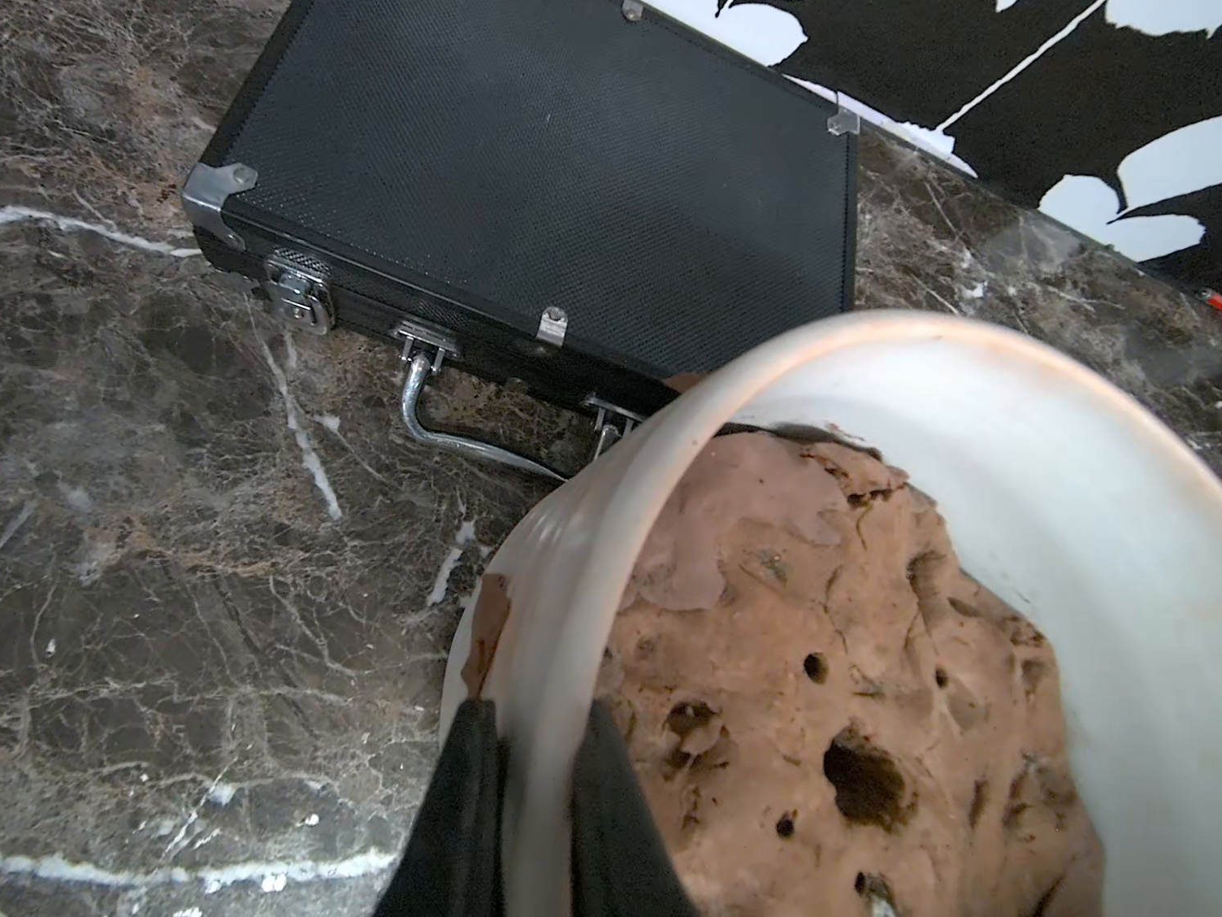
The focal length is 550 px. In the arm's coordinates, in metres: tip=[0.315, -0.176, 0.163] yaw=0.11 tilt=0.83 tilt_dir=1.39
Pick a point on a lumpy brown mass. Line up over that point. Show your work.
Lumpy brown mass: at (827, 688)
Going straight down, the gripper lands at: (534, 724)
Offset right in the picture ≈ 0.076 m
Offset up in the picture ≈ 0.001 m
Picture right, in the arm's axes = (cos(yaw), sin(yaw)) = (cos(0.11), sin(0.11)) = (0.994, 0.110)
Picture up, in the arm's axes = (-sin(yaw), cos(yaw)) = (-0.110, 0.994)
Move = offset right · picture right + offset up · picture up = 0.076 · (0.994, 0.110) + 0.001 · (-0.110, 0.994) = (0.075, 0.009) m
Target = tip + move = (0.315, -0.176) + (0.075, 0.009) = (0.390, -0.167) m
Length of the move = √(0.075² + 0.009²) = 0.076 m
Already lined up (within 0.02 m)? 0.076 ≥ 0.02, so no
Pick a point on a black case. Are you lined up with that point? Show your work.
Black case: at (491, 146)
Going straight down, the gripper lands at: (534, 724)
Offset right in the picture ≈ 0.009 m (as if seen from straight overhead; perspective puts the point's pixel left of the landing spot)
Offset up in the picture ≈ 0.200 m
Picture right, in the arm's axes = (cos(yaw), sin(yaw)) = (cos(0.11), sin(0.11)) = (0.994, 0.110)
Picture up, in the arm's axes = (-sin(yaw), cos(yaw)) = (-0.110, 0.994)
Move = offset right · picture right + offset up · picture up = 0.009 · (0.994, 0.110) + 0.200 · (-0.110, 0.994) = (-0.013, 0.200) m
Target = tip + move = (0.315, -0.176) + (-0.013, 0.200) = (0.302, 0.024) m
Length of the move = √((-0.013)² + 0.200²) = 0.200 m
Lined up (within 0.02 m)? 0.200 ≥ 0.02, so no
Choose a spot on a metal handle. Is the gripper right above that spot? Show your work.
Metal handle: at (459, 444)
Going straight down, the gripper lands at: (534, 724)
Offset right in the picture ≈ 0.009 m (as if seen from straight overhead; perspective puts the point's pixel left of the landing spot)
Offset up in the picture ≈ 0.087 m
Picture right, in the arm's axes = (cos(yaw), sin(yaw)) = (cos(0.11), sin(0.11)) = (0.994, 0.110)
Picture up, in the arm's axes = (-sin(yaw), cos(yaw)) = (-0.110, 0.994)
Move = offset right · picture right + offset up · picture up = 0.009 · (0.994, 0.110) + 0.087 · (-0.110, 0.994) = (-0.001, 0.087) m
Target = tip + move = (0.315, -0.176) + (-0.001, 0.087) = (0.314, -0.089) m
Length of the move = √((-0.001)² + 0.087²) = 0.087 m
Lined up (within 0.02 m)? 0.087 ≥ 0.02, so no
